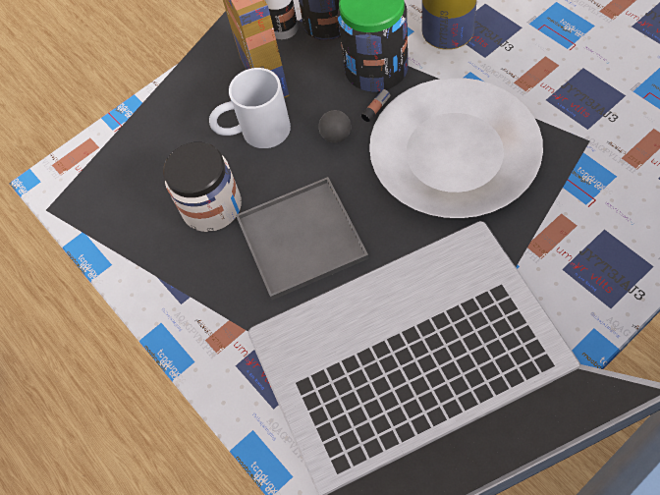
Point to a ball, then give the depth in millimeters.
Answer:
(334, 126), 965 millimeters

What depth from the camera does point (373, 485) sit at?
728 millimetres

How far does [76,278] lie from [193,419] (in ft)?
1.72

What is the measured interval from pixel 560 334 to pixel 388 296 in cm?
19.7

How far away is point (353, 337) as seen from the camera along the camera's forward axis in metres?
0.85

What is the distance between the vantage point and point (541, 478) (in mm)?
1621

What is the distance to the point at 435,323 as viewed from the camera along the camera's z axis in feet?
2.79

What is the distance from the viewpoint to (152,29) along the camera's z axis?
2.38 m

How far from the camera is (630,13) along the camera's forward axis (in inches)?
41.46

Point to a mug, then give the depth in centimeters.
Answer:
(257, 120), 95.4 centimeters

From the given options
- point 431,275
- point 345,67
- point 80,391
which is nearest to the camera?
point 431,275

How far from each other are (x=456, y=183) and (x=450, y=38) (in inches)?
8.84

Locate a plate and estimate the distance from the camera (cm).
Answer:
(456, 147), 97.1 cm

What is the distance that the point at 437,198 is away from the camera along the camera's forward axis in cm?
93.1

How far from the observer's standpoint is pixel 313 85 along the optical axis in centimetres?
105.0

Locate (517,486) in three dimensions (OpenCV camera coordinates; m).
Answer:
(0.406, 0.519, 1.618)

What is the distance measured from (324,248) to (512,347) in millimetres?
254

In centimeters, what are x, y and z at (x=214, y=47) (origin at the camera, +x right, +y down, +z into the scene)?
(-17.0, -29.5, 110.4)

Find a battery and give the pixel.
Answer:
(375, 105)

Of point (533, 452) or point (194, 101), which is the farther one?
point (194, 101)
